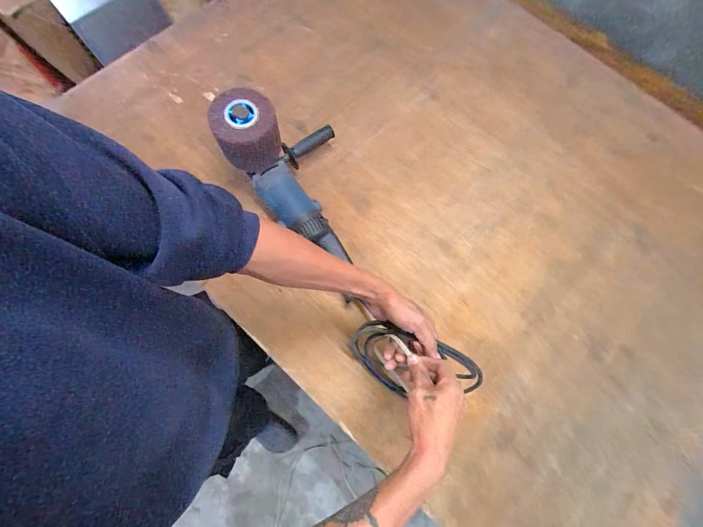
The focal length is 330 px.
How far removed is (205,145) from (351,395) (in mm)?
634

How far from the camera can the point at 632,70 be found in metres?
1.01

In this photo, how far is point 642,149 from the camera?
0.85 meters

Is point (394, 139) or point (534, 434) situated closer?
point (534, 434)

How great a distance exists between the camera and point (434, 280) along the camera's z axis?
2.339 feet

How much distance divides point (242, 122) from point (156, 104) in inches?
15.12

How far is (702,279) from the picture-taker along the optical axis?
2.392 ft

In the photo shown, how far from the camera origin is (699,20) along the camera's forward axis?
34.80 inches

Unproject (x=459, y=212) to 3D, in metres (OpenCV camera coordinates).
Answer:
(0.253, -0.120, 0.761)

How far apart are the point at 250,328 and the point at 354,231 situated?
0.30 meters

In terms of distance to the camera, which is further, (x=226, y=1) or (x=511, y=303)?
(x=226, y=1)

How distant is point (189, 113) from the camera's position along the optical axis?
2.545ft

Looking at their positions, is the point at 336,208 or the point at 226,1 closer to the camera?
the point at 336,208

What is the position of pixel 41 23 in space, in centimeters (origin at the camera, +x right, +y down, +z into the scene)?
(-102.8, -79.7, 108.2)

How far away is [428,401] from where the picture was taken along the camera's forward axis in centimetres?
40.4

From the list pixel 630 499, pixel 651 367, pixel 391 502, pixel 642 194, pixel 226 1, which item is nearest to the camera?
pixel 391 502

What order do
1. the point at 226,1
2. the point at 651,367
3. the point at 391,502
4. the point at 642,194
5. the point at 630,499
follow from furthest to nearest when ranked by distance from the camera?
the point at 226,1
the point at 642,194
the point at 651,367
the point at 630,499
the point at 391,502

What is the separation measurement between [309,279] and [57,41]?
1448mm

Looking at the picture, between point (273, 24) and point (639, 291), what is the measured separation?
111.8 cm

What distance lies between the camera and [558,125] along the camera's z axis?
88.0 cm

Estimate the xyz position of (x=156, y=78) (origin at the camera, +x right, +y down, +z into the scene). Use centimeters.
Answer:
(-48.1, -45.5, 80.4)

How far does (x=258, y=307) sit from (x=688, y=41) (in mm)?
1370

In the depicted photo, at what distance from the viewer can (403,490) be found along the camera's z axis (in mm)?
330
